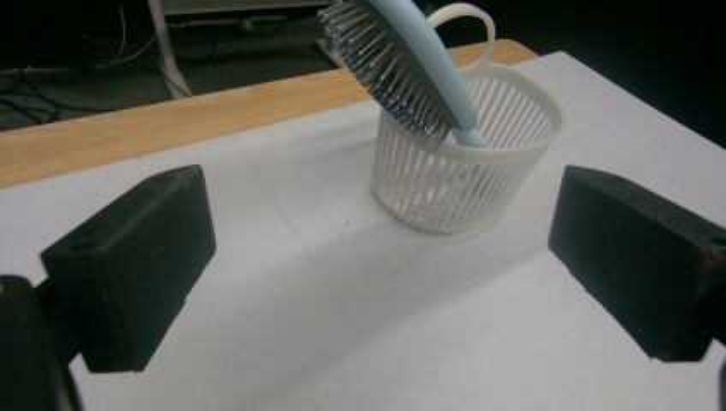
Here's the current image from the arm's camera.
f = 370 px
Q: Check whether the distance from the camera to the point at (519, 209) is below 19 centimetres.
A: no
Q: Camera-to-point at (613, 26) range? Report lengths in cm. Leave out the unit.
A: 60.6
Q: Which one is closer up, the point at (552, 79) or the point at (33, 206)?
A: point at (33, 206)
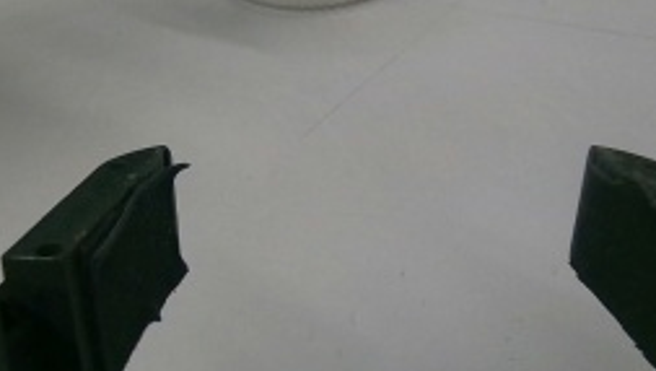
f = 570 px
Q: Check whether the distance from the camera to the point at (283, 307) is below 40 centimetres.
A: yes
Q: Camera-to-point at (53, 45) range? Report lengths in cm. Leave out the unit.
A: 35.1
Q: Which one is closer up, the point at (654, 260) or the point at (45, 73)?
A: point at (654, 260)
